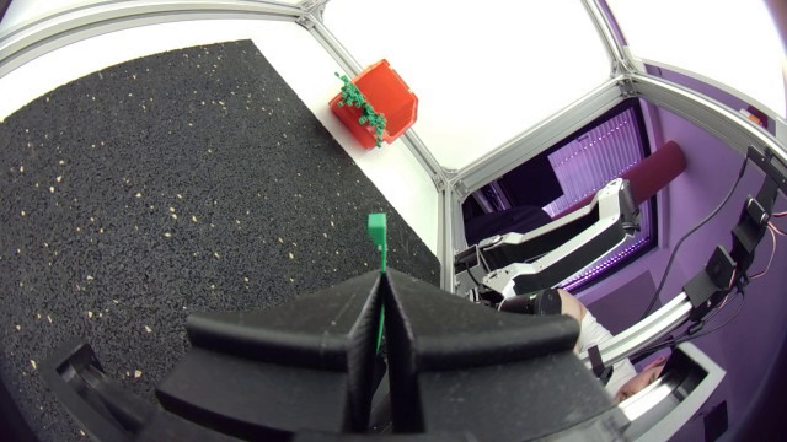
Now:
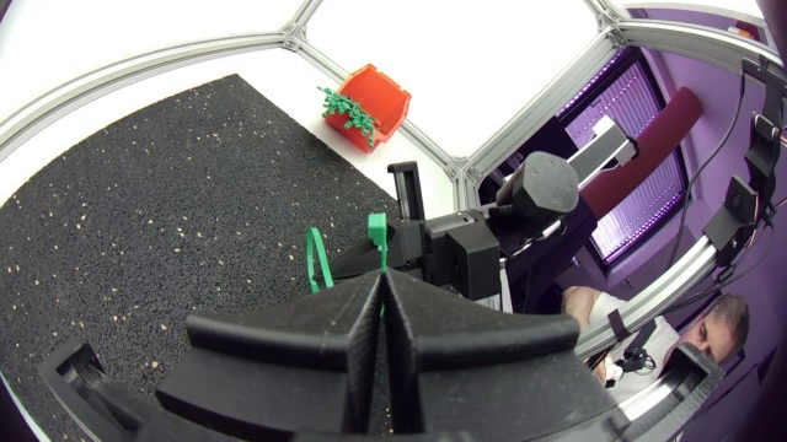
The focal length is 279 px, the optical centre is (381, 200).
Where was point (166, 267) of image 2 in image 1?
[154, 254]
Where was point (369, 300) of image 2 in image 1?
on the gripper
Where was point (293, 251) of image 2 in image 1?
[293, 248]
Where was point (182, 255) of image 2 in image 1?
[173, 242]
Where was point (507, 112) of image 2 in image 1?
[505, 134]
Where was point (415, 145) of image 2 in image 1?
[409, 149]
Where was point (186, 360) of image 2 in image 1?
on the gripper
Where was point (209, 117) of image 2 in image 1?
[217, 81]
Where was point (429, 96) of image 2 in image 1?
[433, 103]
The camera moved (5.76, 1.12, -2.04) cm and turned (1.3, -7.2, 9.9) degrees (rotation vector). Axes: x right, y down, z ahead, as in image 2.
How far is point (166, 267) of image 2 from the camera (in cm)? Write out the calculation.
Same point in image 1: (154, 254)
Lens distortion: too large to triangulate
Depth by eye: about 20.0 cm
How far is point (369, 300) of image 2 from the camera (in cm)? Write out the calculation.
Same point in image 1: it moves with the camera, so can't triangulate
Depth by eye: about 6.8 cm
